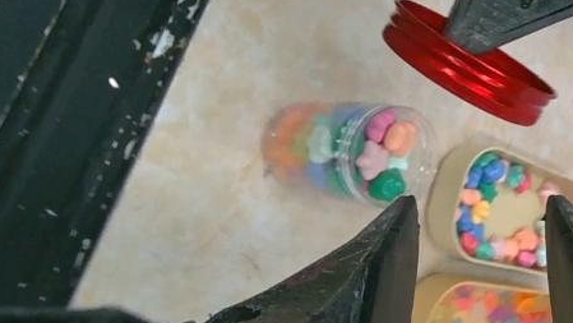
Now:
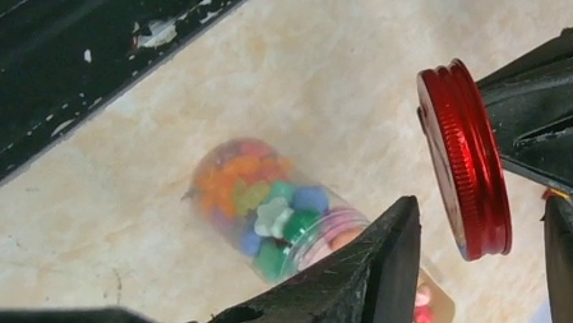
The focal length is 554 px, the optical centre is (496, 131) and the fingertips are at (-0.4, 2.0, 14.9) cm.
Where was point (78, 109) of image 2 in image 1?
[132, 129]
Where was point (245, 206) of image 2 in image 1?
[323, 161]
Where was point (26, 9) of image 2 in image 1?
[42, 62]
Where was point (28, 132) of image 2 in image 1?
[106, 162]
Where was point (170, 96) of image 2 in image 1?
[201, 92]
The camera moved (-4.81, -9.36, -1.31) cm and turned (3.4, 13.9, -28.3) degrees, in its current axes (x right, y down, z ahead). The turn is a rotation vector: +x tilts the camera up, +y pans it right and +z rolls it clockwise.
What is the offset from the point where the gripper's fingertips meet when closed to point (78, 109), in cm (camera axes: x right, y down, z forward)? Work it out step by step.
Same point in image 1: (132, 129)
Lens distortion: small
With the camera's turn undone = (132, 129) rotated by (-3.4, -13.9, 28.3) degrees = (-41, -82)
Disparity in y = -82 - 109 = -191 px
Pixels from centre = -82 - 131 = -213 px
Depth = (focal length * move down - pixels from centre * move ahead) / disparity = (554 * (-9.36) - (-213) * (-1.31)) / (-191) = (-5185.44 - 279.03) / (-191) = -5464.47 / (-191) = 28.6 cm
Right of the camera ≈ -21.9 cm
Down from the camera ≈ -1.2 cm
Offset = (right, down, depth) - fingertips = (-21.9, -1.2, 28.6) - (-0.4, 2.0, 14.9) = (-21.5, -3.2, 13.7) cm
Between the fingers? no
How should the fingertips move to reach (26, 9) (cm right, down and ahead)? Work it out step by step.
Same point in image 1: (42, 62)
Lens distortion: small
With the camera's turn undone = (42, 62) rotated by (-3.4, -13.9, 28.3) degrees = (-112, -214)
Disparity in y = -214 - 9 = -223 px
Pixels from centre = -214 - 131 = -345 px
Depth = (focal length * move down - pixels from centre * move ahead) / disparity = (554 * (-9.36) - (-345) * (-1.31)) / (-223) = (-5185.44 - 451.95) / (-223) = -5637.39 / (-223) = 25.3 cm
Right of the camera ≈ -21.8 cm
Down from the camera ≈ -5.7 cm
Offset = (right, down, depth) - fingertips = (-21.8, -5.7, 25.3) - (-0.4, 2.0, 14.9) = (-21.4, -7.7, 10.4) cm
Between the fingers? no
